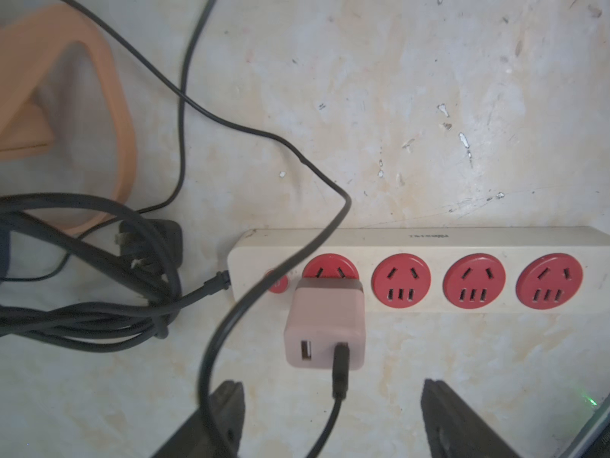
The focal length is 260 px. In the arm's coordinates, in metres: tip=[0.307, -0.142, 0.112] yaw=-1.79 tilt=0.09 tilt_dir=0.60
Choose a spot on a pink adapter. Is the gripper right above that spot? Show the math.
Pink adapter: pixel (325, 321)
Where the gripper would land: (330, 320)
Gap right in the image ≈ -0.003 m
Gap up in the image ≈ -0.001 m
Image right, in the arm's axes = (cos(yaw), sin(yaw)) = (cos(-1.79), sin(-1.79)) = (-0.217, -0.976)
Image up, in the arm's axes = (-sin(yaw), cos(yaw)) = (0.976, -0.217)
Move = gap right * image right + gap up * image up = -0.003 * (-0.217, -0.976) + (-0.001) * (0.976, -0.217) = (0.000, 0.003) m
New position = tip + move = (0.307, -0.142) + (0.000, 0.003) = (0.307, -0.139) m
Distance to move = sqrt(0.000^2 + 0.003^2) = 0.003 m
Lined up (within 0.02 m)? 0.003 < 0.02, so yes
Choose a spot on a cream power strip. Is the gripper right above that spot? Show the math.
Cream power strip: pixel (445, 241)
Where the gripper would land: (330, 320)
Gap right in the image ≈ 0.069 m
Gap up in the image ≈ 0.022 m
Image right, in the arm's axes = (cos(yaw), sin(yaw)) = (cos(-1.79), sin(-1.79)) = (-0.217, -0.976)
Image up, in the arm's axes = (-sin(yaw), cos(yaw)) = (0.976, -0.217)
Move = gap right * image right + gap up * image up = 0.069 * (-0.217, -0.976) + 0.022 * (0.976, -0.217) = (0.006, -0.072) m
New position = tip + move = (0.307, -0.142) + (0.006, -0.072) = (0.313, -0.214) m
Distance to move = sqrt(0.006^2 + (-0.072)^2) = 0.072 m
Lined up (within 0.02 m)? 0.072 >= 0.02, so no
